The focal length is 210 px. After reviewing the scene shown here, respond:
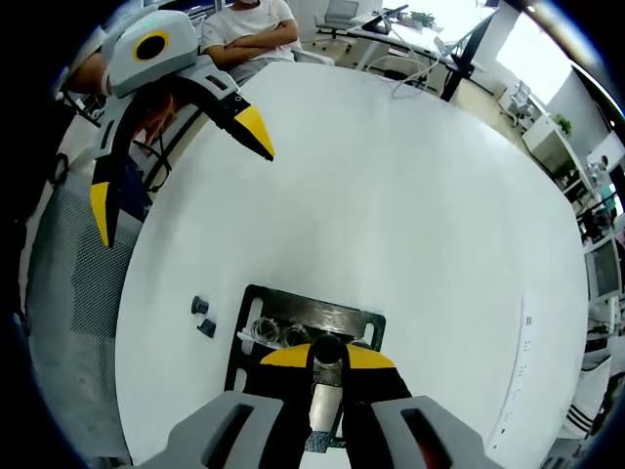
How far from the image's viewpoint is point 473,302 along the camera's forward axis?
20.1 cm

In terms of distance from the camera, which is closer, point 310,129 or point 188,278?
point 188,278

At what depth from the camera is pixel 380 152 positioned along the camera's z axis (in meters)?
0.26

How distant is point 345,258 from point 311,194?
3.21 inches

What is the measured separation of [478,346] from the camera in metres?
0.18

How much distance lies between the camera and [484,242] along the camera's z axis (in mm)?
229

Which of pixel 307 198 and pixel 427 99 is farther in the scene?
pixel 427 99

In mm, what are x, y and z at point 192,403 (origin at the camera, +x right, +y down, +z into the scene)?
(-141, 169, 143)

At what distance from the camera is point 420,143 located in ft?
0.91

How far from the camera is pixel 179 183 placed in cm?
22.3

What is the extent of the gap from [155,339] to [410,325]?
0.929 feet

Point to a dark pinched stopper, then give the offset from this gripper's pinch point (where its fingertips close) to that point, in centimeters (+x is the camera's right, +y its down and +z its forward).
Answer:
(327, 348), offset (-0.1, 0.1, -0.8)

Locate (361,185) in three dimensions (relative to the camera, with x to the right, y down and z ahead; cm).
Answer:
(4.7, -7.5, 23.8)

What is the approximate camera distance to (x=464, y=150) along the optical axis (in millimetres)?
290

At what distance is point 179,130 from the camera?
3.523ft

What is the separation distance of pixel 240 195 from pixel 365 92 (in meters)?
0.32

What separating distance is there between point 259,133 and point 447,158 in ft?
0.99

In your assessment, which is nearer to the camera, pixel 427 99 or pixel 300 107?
pixel 300 107
